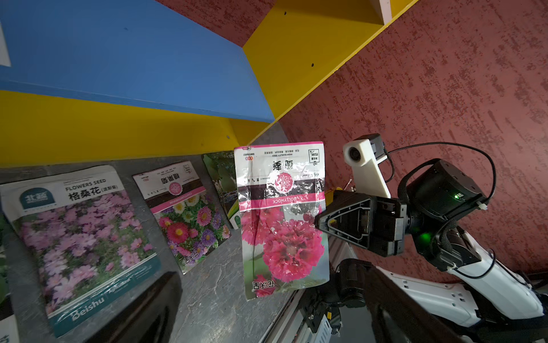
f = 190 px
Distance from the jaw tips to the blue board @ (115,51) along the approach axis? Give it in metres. 0.198 metres more.
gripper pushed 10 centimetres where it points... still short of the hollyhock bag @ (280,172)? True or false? True
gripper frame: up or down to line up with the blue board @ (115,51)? You'd move up.
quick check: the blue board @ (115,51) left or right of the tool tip Left.
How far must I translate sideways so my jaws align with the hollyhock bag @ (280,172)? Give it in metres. Close to 0.010 metres to the right.
